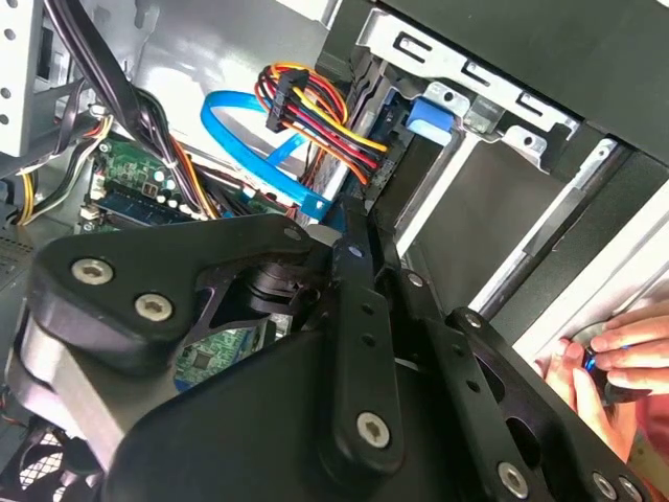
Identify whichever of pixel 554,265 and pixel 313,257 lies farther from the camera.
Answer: pixel 554,265
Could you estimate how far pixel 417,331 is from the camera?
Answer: about 102 mm
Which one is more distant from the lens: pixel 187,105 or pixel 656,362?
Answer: pixel 656,362
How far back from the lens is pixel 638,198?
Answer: about 149 mm
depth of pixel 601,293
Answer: about 389 mm
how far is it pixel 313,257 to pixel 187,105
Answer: about 239 mm
